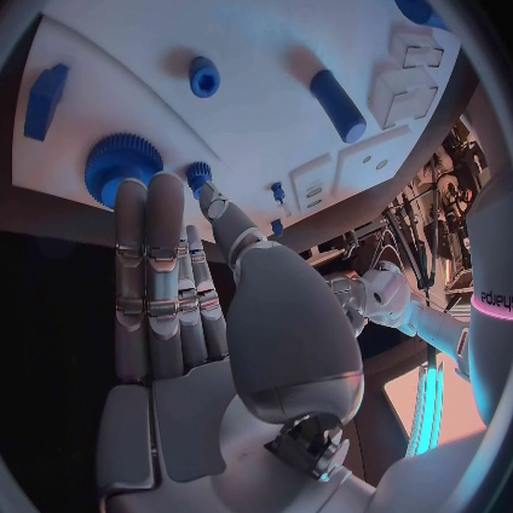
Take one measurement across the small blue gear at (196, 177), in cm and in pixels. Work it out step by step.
Actual span ~ 2.0 cm
Edges: (190, 186), (206, 165)
Span in pixels = sqrt((206 - 190)**2 + (186 - 165)**2) = 26 px
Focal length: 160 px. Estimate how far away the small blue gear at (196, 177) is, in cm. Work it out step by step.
Depth = focal length * actual span / span in pixels = 160 * 2.0 / 26 = 12.3 cm
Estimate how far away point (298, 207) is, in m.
0.261
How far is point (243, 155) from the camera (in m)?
0.126
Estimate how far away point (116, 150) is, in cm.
7.4
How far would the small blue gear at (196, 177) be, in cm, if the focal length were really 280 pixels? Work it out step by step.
Depth = focal length * actual span / span in pixels = 280 * 2.0 / 26 = 21.5 cm
